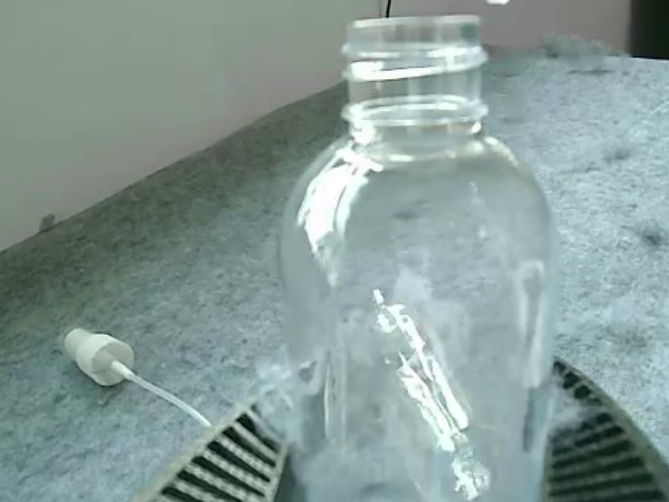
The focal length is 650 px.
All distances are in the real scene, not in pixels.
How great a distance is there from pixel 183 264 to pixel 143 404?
122mm

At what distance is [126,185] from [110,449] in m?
0.28

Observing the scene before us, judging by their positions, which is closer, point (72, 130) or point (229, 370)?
point (229, 370)

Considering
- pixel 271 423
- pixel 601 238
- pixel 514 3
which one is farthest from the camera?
pixel 514 3

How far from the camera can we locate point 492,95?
57.9cm

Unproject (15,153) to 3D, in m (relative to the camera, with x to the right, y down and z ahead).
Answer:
(-0.220, -0.067, 0.464)

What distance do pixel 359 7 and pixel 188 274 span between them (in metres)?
0.38

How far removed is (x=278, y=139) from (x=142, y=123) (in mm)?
110

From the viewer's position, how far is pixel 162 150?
0.55m

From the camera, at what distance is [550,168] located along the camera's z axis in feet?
1.47

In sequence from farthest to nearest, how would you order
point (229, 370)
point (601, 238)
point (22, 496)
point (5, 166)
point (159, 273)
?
point (5, 166), point (159, 273), point (601, 238), point (229, 370), point (22, 496)

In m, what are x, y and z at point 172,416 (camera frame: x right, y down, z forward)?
(-0.075, 0.077, 0.303)

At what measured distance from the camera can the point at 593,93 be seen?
1.803ft

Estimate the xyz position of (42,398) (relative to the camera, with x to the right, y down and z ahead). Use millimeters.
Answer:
(-145, 74, 329)

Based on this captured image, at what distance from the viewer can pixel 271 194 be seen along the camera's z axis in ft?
1.58

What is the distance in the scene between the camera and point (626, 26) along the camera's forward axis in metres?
1.14

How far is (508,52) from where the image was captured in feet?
2.21

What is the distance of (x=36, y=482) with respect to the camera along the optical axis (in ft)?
0.93

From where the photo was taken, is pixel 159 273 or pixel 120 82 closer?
pixel 159 273

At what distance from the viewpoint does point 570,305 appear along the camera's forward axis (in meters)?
0.32

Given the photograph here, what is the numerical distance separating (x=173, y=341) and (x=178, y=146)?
0.813 ft

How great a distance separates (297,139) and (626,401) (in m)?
0.36

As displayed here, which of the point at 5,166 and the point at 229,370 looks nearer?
the point at 229,370
